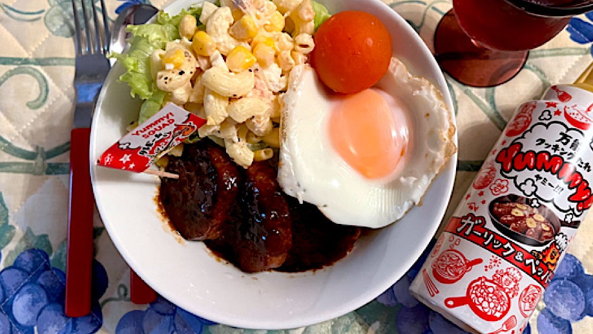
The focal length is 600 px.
<question>Estimate depth: the silver fork at [79, 156].
[A] 0.166 meters [B] 0.364 meters</question>
<answer>B</answer>
<question>Report the depth value at the point at [308, 180].
[A] 0.150 meters [B] 0.220 meters [C] 0.323 meters</question>
<answer>C</answer>
<question>Depth reading at the point at [350, 93]?
[A] 0.337 meters [B] 0.240 meters</question>
<answer>A</answer>
<question>I want to know how far the white plate is from the camera.
[A] 0.082 meters [B] 0.331 meters [C] 0.208 meters [D] 0.131 meters</question>
<answer>B</answer>
<question>Depth to the plastic sauce bottle, please.
[A] 0.179 meters [B] 0.606 meters [C] 1.116 meters [D] 0.329 meters</question>
<answer>D</answer>
